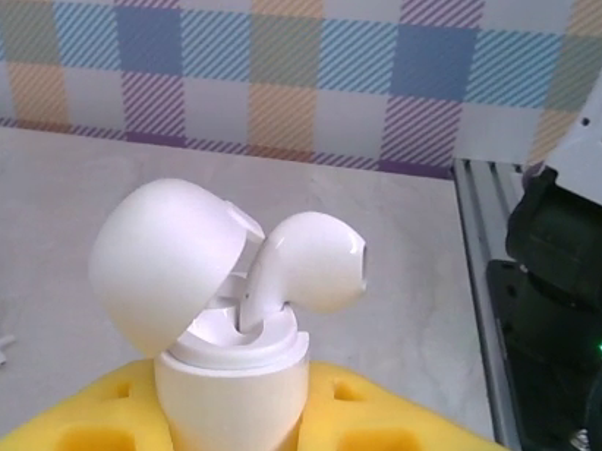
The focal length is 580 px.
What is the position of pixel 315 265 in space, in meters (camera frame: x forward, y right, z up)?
(0.077, 0.002, -0.005)

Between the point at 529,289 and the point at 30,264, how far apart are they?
1.391ft

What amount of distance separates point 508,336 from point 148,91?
53.0cm

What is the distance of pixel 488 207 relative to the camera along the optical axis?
653 mm

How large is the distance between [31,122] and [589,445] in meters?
0.764

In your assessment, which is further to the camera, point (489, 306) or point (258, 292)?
point (489, 306)

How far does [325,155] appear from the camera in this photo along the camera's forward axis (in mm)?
768

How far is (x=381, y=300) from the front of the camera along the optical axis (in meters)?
0.514

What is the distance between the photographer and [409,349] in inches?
18.53

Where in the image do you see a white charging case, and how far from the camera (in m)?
[227,420], 0.068 m

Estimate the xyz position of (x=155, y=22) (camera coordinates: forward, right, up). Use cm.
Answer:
(69.7, -18.3, 25.7)

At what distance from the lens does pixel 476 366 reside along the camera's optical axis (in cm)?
46.1

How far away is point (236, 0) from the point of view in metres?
0.670

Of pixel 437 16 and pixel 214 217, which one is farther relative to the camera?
pixel 437 16

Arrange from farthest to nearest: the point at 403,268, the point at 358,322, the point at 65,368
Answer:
the point at 403,268 → the point at 358,322 → the point at 65,368

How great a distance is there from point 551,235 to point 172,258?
1.214ft

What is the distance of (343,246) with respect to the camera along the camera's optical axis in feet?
0.256

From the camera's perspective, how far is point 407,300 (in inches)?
20.37

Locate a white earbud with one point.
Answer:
[312,261]
